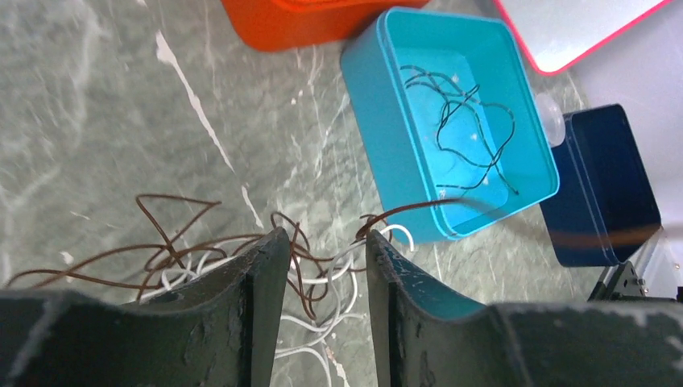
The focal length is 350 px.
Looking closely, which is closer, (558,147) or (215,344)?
(215,344)

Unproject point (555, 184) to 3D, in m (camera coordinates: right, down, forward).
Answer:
(0.215, -0.011, 0.345)

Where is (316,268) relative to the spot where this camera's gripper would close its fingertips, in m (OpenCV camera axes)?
(-0.012, 0.035, 0.102)

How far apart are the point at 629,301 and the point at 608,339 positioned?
597mm

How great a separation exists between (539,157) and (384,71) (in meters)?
0.206

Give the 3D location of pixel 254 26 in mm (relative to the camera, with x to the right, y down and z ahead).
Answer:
(-60, -117, 240)

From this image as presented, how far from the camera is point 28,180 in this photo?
0.575 feet

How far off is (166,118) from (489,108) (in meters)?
0.332

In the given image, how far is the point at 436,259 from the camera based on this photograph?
31.7 cm

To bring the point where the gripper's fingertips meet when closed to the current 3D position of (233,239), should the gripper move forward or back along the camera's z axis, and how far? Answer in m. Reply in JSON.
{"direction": "forward", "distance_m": 0.074}

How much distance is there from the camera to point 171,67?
224mm

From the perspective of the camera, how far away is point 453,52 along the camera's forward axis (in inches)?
15.26

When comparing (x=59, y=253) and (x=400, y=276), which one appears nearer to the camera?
(x=400, y=276)

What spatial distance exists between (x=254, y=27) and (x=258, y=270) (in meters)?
0.198

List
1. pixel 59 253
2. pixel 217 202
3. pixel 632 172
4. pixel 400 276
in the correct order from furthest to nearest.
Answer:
1. pixel 632 172
2. pixel 217 202
3. pixel 59 253
4. pixel 400 276

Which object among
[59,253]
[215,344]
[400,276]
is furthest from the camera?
[59,253]

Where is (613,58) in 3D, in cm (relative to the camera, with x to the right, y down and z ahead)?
(45.6, -22.9, 57.4)

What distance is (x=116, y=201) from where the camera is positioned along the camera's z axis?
194 millimetres

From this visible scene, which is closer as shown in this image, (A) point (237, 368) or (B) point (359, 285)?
(A) point (237, 368)

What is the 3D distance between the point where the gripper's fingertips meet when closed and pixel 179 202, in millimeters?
112

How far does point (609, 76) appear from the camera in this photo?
588 mm

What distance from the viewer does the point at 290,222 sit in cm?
24.8

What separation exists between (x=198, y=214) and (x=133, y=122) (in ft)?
0.218

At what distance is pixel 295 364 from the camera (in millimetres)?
230

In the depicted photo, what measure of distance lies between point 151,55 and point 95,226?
112 mm

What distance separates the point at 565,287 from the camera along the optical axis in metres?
0.424

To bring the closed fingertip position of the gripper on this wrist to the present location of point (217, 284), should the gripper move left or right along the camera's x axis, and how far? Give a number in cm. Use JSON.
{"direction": "left", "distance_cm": 2.5}
